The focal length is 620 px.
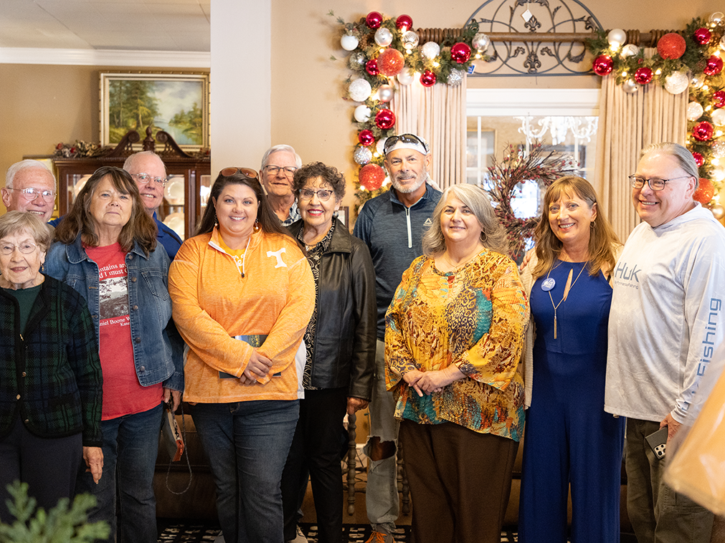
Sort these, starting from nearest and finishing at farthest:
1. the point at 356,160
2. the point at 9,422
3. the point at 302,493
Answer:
the point at 9,422 → the point at 302,493 → the point at 356,160

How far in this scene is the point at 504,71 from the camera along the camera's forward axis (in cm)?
559

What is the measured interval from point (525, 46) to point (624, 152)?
129 cm

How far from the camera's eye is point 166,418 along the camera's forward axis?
2378mm

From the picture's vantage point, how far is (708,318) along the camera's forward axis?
2.03 metres

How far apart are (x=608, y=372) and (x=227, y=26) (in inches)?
155

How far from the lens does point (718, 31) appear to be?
535cm

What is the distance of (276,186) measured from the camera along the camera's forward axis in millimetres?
3049

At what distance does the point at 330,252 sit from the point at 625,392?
1195 millimetres

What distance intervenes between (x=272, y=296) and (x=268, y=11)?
3644 mm

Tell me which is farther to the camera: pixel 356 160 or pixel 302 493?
pixel 356 160

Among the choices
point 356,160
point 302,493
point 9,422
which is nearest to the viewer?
point 9,422

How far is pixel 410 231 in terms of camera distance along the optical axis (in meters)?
2.85

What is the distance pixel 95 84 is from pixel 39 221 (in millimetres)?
7079

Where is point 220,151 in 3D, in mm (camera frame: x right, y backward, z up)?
(-1100, -4786, 930)

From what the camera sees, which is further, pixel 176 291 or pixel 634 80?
pixel 634 80

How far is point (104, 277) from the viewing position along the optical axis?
7.08 feet

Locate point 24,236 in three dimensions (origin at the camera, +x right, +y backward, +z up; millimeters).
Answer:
(-1069, -1937, 110)

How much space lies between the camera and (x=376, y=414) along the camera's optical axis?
281 centimetres

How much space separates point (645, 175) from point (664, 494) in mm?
1097

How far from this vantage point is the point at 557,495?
229 centimetres

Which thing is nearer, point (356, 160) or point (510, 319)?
point (510, 319)

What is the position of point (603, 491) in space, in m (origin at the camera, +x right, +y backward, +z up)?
(0.85, -2.22, -0.78)
